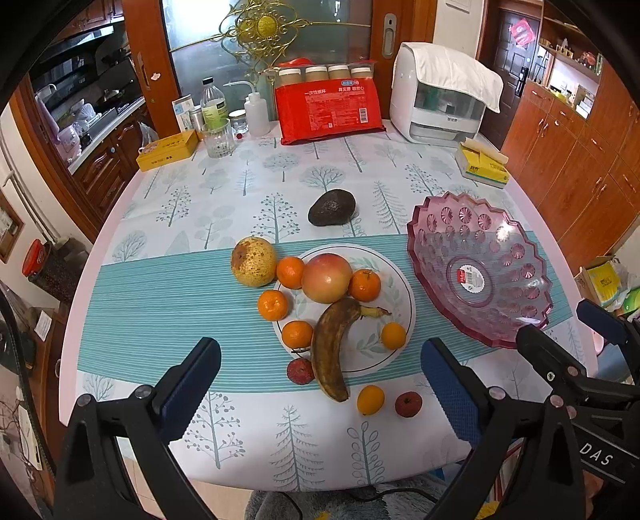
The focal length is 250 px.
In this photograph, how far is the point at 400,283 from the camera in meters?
0.356

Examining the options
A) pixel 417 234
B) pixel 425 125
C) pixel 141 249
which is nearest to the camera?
pixel 417 234

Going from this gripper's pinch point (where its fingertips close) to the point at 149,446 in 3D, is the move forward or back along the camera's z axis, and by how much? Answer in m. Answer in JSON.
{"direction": "back", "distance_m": 0.088}

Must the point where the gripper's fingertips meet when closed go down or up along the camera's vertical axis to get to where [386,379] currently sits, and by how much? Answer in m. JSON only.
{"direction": "down", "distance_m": 0.101}

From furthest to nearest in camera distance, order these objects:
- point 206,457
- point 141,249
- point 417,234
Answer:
point 141,249, point 417,234, point 206,457

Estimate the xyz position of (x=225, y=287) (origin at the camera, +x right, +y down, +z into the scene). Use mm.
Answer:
(-140, 24, 354)

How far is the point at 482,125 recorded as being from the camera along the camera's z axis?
2.231m

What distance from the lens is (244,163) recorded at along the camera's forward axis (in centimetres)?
53.1

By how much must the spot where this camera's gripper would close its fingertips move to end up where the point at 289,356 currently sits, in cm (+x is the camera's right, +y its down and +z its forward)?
(-3.8, 7.3, 17.0)

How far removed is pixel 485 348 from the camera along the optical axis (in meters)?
0.292

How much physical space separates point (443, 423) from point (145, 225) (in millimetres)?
645

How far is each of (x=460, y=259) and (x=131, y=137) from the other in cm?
201.8

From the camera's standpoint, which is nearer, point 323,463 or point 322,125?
point 323,463

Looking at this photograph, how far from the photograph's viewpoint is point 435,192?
1.547 feet

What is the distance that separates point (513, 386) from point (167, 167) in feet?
2.985

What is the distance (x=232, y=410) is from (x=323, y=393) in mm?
117

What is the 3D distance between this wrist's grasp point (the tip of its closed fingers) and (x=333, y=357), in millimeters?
149

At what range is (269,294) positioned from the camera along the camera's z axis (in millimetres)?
310

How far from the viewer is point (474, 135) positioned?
0.541 m

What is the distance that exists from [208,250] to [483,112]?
0.788 meters

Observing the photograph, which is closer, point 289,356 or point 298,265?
point 289,356

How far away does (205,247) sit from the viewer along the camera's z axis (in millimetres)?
396

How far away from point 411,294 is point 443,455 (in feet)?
0.783

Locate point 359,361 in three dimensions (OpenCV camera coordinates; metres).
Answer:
(0.052, 0.115, 0.295)

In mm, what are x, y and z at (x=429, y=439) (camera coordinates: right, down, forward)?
(139, 211, 234)

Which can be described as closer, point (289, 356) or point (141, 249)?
point (289, 356)

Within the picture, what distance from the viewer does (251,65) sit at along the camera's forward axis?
0.522 meters
